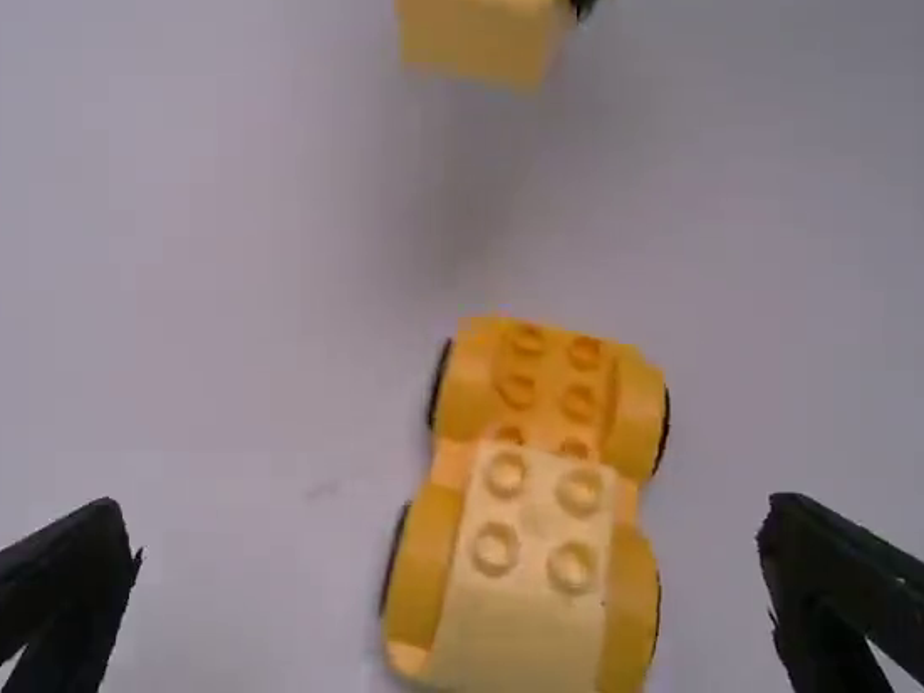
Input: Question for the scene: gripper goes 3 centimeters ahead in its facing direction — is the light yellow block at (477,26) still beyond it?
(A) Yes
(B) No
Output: A
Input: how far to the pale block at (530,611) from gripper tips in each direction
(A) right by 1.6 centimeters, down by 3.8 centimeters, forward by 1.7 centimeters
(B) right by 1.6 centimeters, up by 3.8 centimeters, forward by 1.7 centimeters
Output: A
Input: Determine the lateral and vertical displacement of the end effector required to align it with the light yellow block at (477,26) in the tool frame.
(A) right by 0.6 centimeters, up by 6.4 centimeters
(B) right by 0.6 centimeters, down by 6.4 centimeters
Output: A
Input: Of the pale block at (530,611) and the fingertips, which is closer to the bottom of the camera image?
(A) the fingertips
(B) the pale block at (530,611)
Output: B
